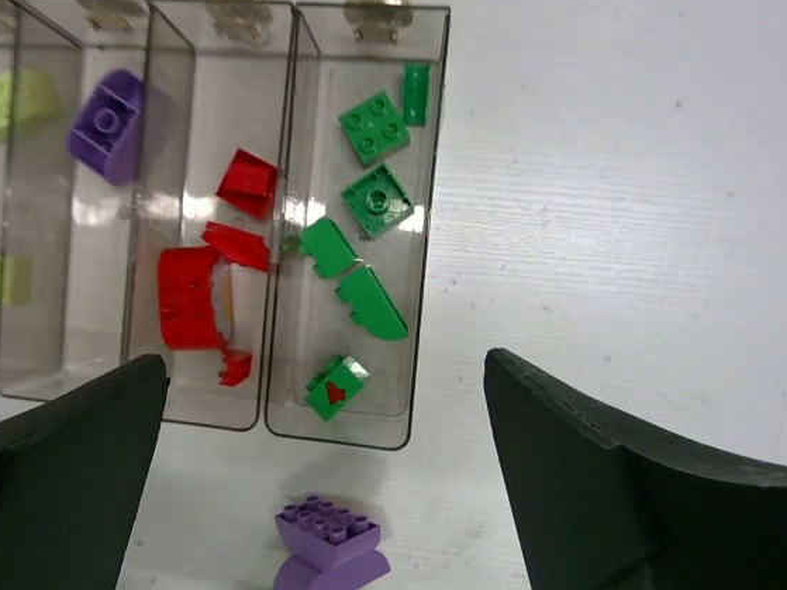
To grasp the green lego at (373,126), the gripper must open about 3 cm.
A string stretched from the purple brick at (104,133) to the green lego at (373,126) would measure 16 cm.
